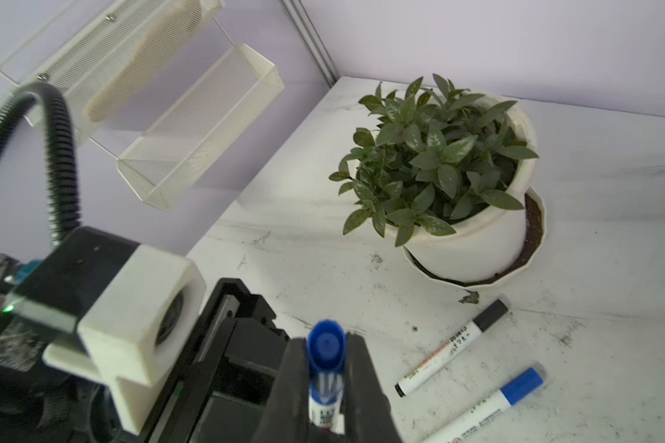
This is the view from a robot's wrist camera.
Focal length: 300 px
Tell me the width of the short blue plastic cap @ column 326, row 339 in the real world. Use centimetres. 1.1 centimetres
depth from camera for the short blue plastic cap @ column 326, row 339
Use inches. 3.5 inches
